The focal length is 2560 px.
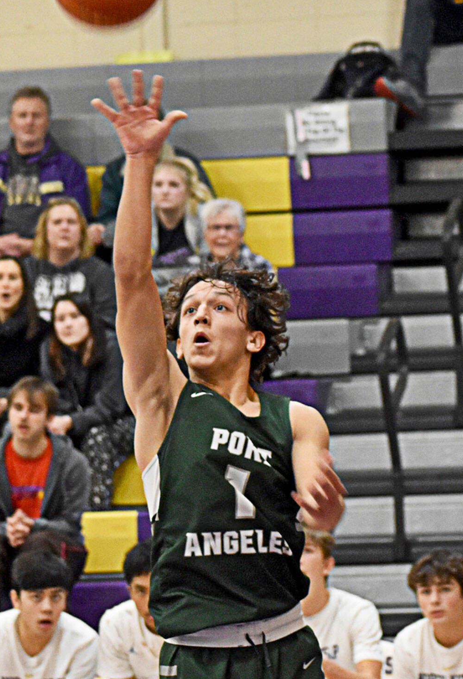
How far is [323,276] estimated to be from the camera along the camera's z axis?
1466 cm

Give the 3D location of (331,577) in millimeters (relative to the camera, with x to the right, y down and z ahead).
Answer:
(449, 1072, 11531)

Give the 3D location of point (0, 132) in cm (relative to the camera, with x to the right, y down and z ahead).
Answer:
(-146, -131, 1627)

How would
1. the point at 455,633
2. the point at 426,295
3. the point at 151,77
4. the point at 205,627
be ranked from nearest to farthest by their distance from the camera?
the point at 205,627
the point at 455,633
the point at 426,295
the point at 151,77

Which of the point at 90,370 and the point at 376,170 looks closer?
the point at 90,370

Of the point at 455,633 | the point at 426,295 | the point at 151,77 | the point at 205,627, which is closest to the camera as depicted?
the point at 205,627

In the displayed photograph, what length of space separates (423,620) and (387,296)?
5.51m

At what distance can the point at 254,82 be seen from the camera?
17596mm

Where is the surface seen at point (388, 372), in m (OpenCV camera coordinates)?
(0.75, 0.16, 12.25)

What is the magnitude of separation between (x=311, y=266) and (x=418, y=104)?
1.53 metres

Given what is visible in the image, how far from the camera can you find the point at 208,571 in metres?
5.60

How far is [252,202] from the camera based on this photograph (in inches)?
605

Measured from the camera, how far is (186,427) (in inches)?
230

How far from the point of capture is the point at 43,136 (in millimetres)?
15136

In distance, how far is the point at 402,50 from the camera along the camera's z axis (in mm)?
16169

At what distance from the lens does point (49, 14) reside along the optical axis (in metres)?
18.6

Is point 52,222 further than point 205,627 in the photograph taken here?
Yes

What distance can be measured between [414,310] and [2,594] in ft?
13.9

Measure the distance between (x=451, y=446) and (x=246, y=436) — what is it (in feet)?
22.6

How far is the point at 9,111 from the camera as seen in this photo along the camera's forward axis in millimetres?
15909

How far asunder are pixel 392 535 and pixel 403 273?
321 cm

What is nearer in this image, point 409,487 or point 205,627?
point 205,627

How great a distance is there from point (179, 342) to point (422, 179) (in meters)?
10.0
